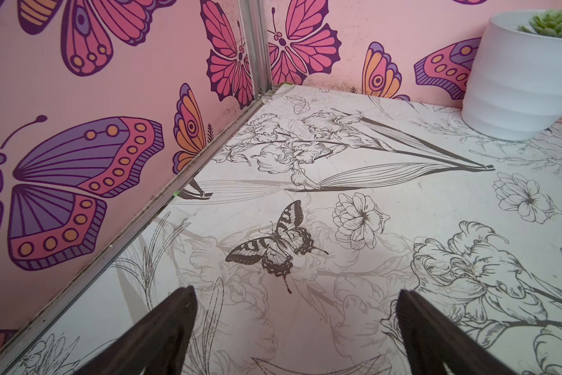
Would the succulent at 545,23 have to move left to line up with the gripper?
Yes
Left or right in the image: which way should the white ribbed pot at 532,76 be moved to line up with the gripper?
left
